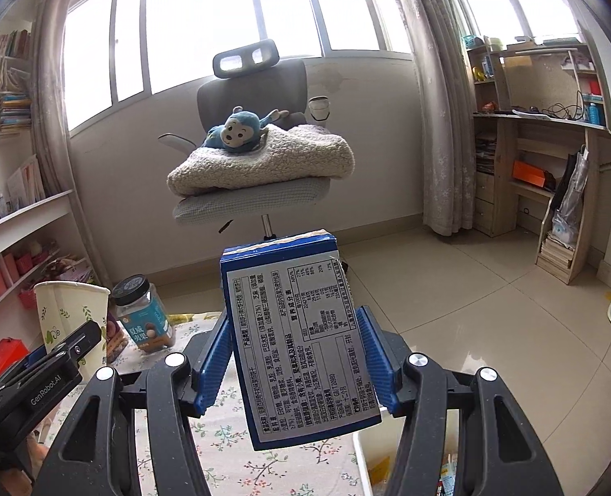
Could you figure out which of the white bin @ [364, 459] and the blue carton @ [298, 333] is farther away? Reply in plain English.
When the white bin @ [364, 459] and the blue carton @ [298, 333] are compared by camera distance, the farther is the white bin.
From where the camera is, is pixel [406, 257] the more distant one compared to pixel [308, 362]?
yes
Depth-wise, how much farther is pixel [294, 186] than pixel [305, 451]? No need to be exact. Reply in plain English.
The depth of pixel [294, 186] exceeds that of pixel [305, 451] by 394 millimeters.
How far is the white bin @ [364, 459] to the blue carton @ [298, 333]? No need to be exact. Reply in plain English.
A straight line from the white bin @ [364, 459] to the blue carton @ [298, 333] would be 271 millimeters long.
Pixel [176, 80] is less than 2000 millimeters from camera, true?
yes
For this image, determine the depth of pixel [145, 379]. No need to be exact. Reply in plain English.
Relative to the camera, pixel [145, 379] sits at a depth of 64 millimeters.
From this vantage point, how far off is pixel [159, 127]? No need to be exact. Reply in plain English.
Looking through the camera, pixel [159, 127] is about 1022 millimeters away.
What's the 3D distance pixel [159, 127] to pixel [176, 80]? No need to be exact. Reply in plain English.
The straight-line distance between pixel [159, 127] and pixel [176, 80] is 274 millimeters.
